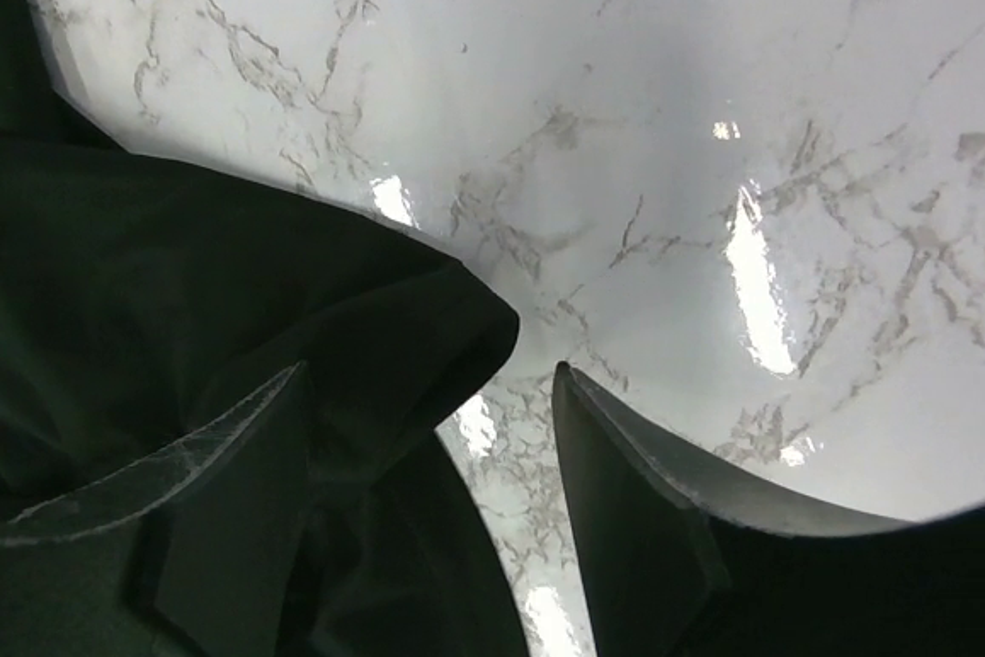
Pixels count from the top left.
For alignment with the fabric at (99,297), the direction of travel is left.
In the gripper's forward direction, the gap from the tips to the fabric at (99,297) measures 3.0 cm.
